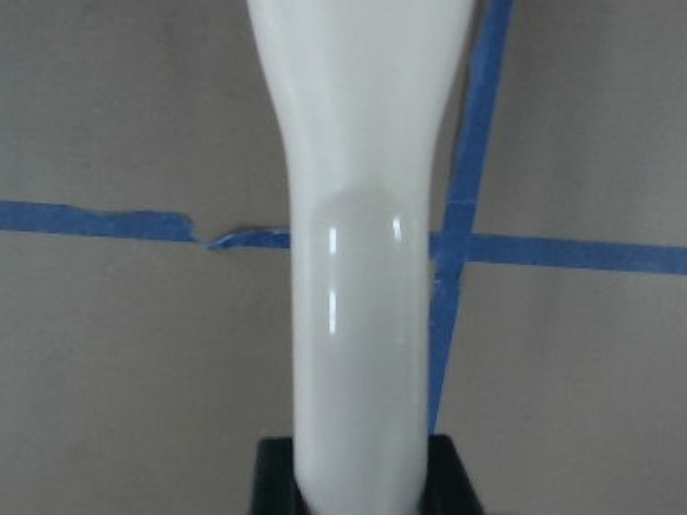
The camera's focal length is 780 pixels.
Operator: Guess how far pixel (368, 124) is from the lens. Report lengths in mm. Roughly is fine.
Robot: 113 millimeters
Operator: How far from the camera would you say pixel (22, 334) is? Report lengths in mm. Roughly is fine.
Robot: 253 millimeters
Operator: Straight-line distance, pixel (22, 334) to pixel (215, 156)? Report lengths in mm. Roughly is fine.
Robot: 90 millimeters
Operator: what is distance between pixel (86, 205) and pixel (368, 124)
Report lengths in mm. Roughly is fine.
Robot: 148 millimeters
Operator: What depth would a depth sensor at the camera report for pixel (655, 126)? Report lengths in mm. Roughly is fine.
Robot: 242 millimeters
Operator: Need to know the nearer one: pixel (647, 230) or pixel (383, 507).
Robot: pixel (383, 507)
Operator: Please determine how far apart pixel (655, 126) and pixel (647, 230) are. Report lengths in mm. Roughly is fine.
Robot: 35 millimeters
